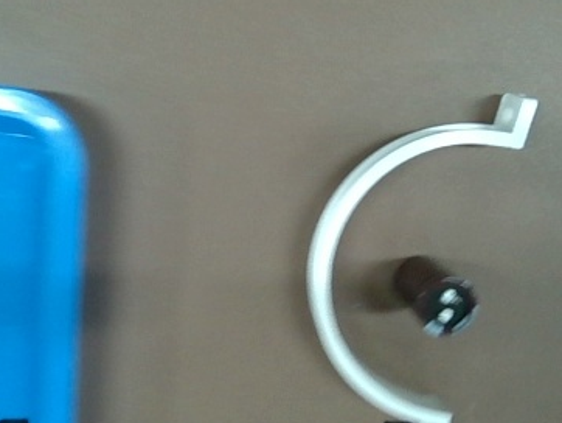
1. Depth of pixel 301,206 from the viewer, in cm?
around 33 cm
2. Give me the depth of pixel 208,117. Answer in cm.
around 32 cm
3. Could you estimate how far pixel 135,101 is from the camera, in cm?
around 31 cm
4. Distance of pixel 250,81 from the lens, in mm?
around 316 mm
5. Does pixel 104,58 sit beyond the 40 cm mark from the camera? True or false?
false
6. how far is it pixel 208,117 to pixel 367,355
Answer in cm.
around 16 cm
